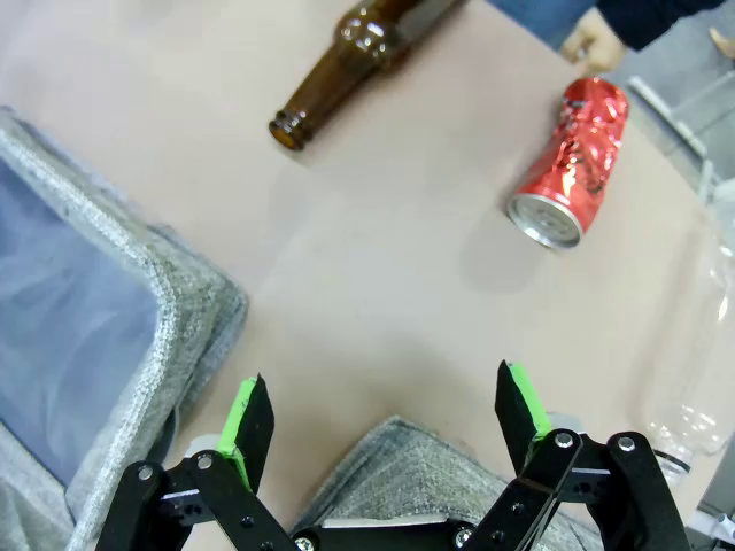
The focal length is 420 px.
- Please compare pixel (634, 62) and pixel (333, 246) and say which is nearer to the camera. Answer in a sentence.
- Measured from the camera, the closer of pixel (634, 62) and pixel (333, 246) is pixel (333, 246).
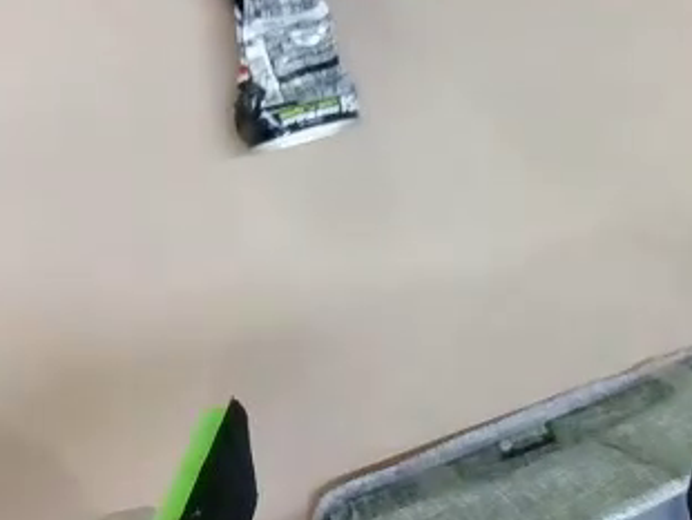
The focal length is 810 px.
- Please compare the dented silver-grey metal can at (284, 27) and pixel (411, 226) and say which is nearer to the camera. Answer in a sentence.
- Measured from the camera, the closer of the dented silver-grey metal can at (284, 27) and pixel (411, 226) is the dented silver-grey metal can at (284, 27).
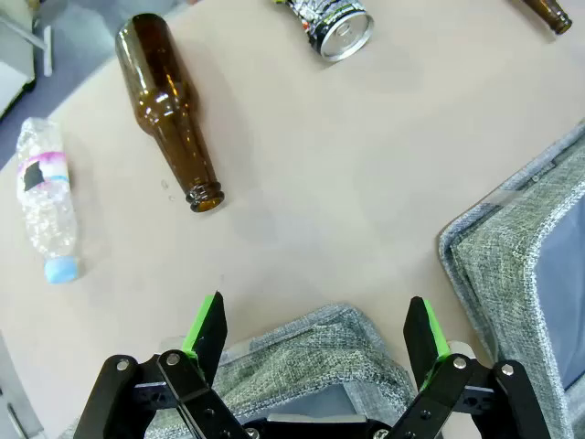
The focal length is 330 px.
- Please compare pixel (402, 99) and pixel (59, 47) and say which is nearer to the camera. Answer in a sentence.
- Measured from the camera, the closer of pixel (402, 99) and pixel (59, 47) is pixel (402, 99).
